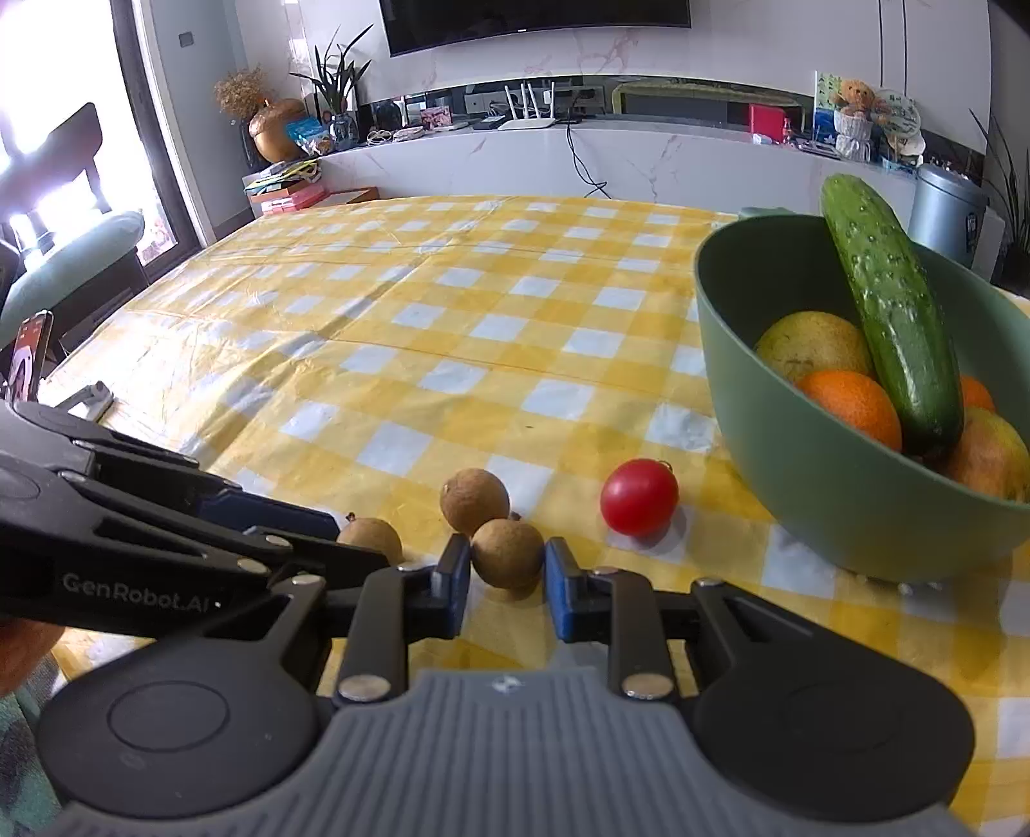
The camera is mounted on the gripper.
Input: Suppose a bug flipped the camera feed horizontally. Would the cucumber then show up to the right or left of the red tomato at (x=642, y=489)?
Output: left
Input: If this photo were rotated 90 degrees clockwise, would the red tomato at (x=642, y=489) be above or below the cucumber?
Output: above
